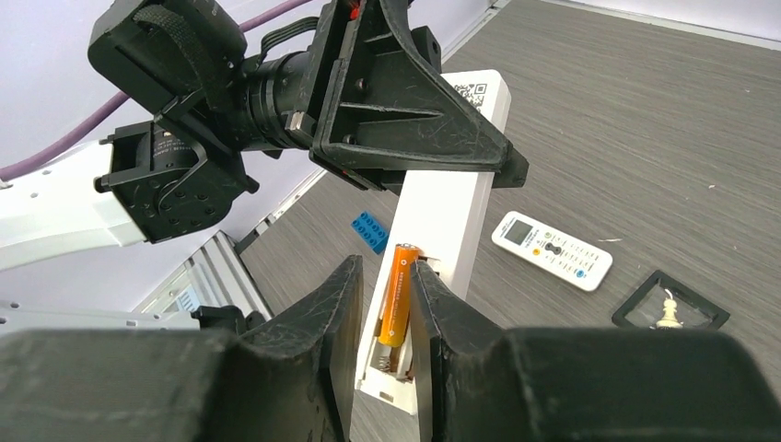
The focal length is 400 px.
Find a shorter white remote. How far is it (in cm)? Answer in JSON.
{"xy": [557, 252], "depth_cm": 44.7}
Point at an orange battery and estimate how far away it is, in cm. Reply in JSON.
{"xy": [397, 295], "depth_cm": 16.2}
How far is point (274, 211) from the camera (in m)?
0.731
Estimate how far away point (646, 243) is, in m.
0.436
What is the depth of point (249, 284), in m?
0.641
